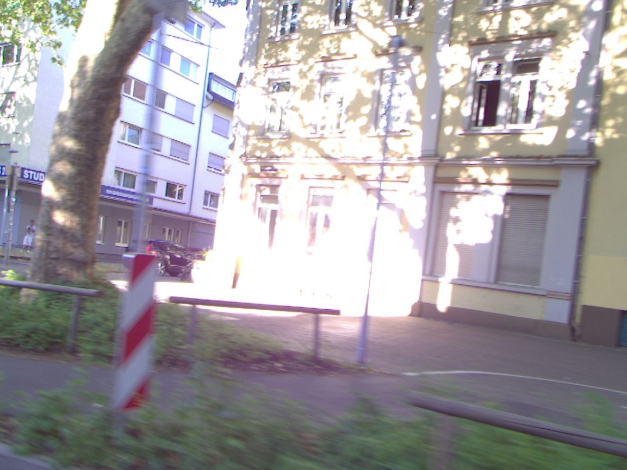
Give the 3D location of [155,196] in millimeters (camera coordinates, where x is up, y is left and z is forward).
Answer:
(2470, 10634, 35832)

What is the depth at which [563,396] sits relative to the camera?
731cm

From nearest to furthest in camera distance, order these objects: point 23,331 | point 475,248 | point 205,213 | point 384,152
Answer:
point 23,331 → point 384,152 → point 475,248 → point 205,213

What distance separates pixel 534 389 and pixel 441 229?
9393mm

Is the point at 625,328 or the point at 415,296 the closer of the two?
the point at 625,328

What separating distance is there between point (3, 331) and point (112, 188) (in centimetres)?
2579

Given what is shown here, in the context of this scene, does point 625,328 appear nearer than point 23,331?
No

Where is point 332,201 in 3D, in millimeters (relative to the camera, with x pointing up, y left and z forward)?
(1238, -733, 21116)

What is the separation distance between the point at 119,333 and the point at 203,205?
3407cm

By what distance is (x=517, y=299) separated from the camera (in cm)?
1517

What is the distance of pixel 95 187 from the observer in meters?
8.81

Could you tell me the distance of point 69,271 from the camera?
28.3 feet

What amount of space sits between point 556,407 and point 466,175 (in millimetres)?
10344

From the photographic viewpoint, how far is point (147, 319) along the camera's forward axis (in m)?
3.44

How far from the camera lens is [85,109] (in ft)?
28.1

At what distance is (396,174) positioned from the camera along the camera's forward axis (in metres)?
17.4

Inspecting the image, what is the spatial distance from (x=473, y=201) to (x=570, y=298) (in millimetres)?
3796

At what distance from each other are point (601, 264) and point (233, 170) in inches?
502

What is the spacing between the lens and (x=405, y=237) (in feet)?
55.9

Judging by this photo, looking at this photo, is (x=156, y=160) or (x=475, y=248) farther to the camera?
(x=156, y=160)

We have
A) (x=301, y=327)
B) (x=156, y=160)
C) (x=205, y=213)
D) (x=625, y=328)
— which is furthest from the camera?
(x=205, y=213)

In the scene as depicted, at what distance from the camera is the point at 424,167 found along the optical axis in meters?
16.8

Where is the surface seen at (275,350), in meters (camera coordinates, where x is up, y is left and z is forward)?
(-1.48, 0.51, 7.00)
